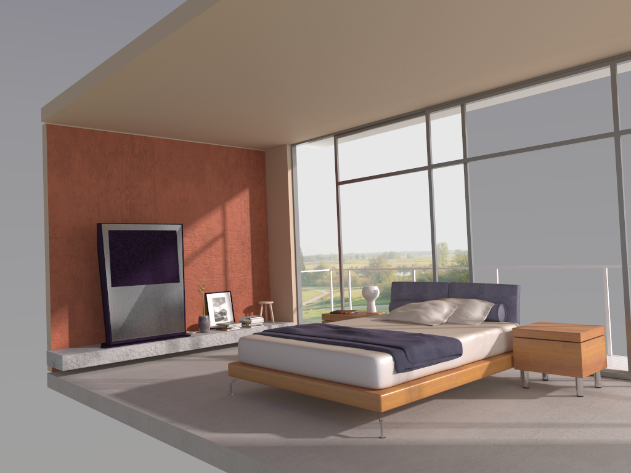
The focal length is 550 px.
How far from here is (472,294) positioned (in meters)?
6.02

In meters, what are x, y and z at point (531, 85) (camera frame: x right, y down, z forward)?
(2.36, -1.65, 5.97)

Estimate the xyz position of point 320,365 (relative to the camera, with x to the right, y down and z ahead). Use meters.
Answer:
(0.04, 1.05, 4.43)

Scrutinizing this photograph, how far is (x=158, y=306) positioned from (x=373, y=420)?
13.2 ft

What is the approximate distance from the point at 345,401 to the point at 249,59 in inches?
123

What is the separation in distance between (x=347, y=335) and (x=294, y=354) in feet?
1.70

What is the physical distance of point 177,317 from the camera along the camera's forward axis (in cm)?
753

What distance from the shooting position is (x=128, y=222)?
763cm

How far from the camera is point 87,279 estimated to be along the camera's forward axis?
720 cm

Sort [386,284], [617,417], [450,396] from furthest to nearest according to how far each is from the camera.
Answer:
[386,284] → [450,396] → [617,417]

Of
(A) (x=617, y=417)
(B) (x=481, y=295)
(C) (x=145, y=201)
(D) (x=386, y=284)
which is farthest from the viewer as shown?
(D) (x=386, y=284)

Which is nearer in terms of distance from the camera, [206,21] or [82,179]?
[206,21]

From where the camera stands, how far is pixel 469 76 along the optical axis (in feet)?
19.0

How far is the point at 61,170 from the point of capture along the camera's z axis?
706 centimetres

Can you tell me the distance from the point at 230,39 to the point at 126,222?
153 inches

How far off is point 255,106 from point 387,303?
20.3m

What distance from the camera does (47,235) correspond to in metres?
6.96

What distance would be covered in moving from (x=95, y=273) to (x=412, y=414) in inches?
188

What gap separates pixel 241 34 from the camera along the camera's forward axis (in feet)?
14.7

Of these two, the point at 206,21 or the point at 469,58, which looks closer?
the point at 206,21

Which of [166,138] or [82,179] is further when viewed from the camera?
[166,138]

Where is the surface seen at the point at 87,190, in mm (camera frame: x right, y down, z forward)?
(-3035, -619, 7265)

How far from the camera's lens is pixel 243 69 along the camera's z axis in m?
5.31
